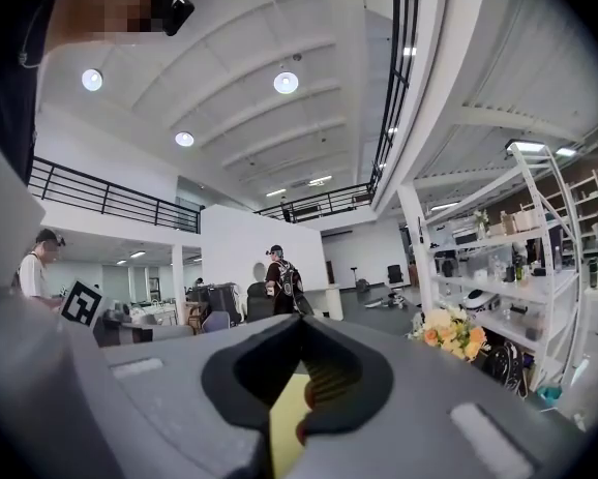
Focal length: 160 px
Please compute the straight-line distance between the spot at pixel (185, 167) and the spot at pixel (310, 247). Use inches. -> Roughly 209.6 inches in a straight line.
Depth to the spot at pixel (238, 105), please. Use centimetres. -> Close to 388.2 centimetres.
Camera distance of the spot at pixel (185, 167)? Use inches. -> Roughly 184.0 inches.
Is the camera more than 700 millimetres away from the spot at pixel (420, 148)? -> yes
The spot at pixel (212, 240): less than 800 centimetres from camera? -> yes
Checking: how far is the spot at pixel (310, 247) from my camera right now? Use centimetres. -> Maybe 366.8 centimetres.
